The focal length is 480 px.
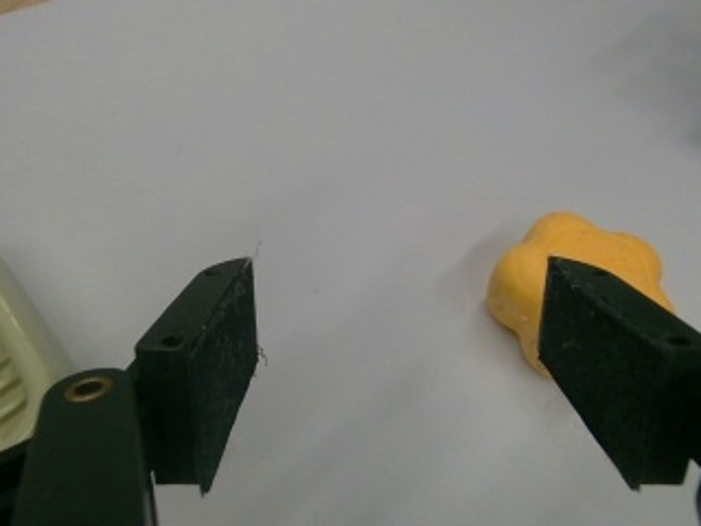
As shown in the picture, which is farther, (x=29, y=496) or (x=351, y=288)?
(x=351, y=288)

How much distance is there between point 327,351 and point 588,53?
277 mm

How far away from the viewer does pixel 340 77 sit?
29.2 cm

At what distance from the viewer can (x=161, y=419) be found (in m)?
0.07

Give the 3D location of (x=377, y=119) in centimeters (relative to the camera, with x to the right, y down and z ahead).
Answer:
(1.6, -8.2, 27.0)

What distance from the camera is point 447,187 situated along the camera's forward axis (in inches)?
9.49

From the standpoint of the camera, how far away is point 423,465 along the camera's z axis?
0.537 feet

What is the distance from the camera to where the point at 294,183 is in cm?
23.9

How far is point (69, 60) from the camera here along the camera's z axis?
293mm

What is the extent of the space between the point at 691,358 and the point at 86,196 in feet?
0.80

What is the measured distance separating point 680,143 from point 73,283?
321 mm

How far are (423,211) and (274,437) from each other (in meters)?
0.12

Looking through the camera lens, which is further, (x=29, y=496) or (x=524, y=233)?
(x=524, y=233)

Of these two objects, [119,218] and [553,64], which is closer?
[119,218]

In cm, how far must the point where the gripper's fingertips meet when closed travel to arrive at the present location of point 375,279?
9.4

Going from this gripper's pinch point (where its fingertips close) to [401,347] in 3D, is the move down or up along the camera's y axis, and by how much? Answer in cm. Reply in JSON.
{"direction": "down", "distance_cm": 2.6}

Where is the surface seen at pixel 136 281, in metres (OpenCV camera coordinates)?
(-0.091, 0.008, 0.202)

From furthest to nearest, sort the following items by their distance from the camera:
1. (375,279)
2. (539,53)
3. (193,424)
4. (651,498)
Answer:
(539,53) > (375,279) > (651,498) > (193,424)

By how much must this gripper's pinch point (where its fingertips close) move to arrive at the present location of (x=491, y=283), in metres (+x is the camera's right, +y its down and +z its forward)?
(0.046, 0.001, 0.072)

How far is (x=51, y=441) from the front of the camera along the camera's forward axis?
58mm

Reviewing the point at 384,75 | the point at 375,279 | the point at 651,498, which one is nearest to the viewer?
the point at 651,498

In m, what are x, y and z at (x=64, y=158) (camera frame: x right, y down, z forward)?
(-0.148, -0.054, 0.244)

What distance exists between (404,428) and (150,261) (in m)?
0.13

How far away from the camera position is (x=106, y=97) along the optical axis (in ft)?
0.90

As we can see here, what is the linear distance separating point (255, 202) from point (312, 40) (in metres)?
0.15

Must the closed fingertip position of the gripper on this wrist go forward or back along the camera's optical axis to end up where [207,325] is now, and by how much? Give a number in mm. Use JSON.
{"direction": "back", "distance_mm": 38}

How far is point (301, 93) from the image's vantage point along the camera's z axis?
0.28 meters
